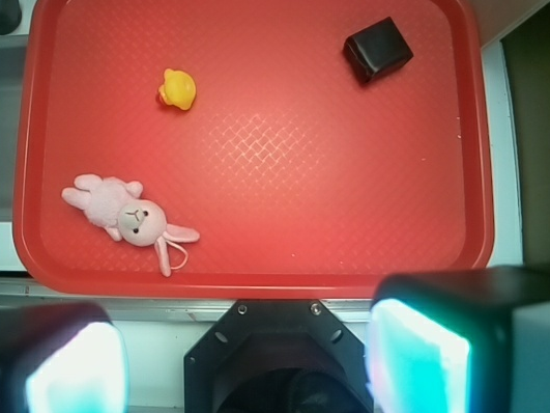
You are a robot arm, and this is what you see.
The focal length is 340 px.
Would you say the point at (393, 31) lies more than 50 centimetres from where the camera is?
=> no
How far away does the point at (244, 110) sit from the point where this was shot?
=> 29.6 centimetres
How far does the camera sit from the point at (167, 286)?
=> 27.2 centimetres
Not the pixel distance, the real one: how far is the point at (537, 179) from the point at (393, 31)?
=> 18.5 centimetres
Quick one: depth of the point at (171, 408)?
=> 27.3 centimetres
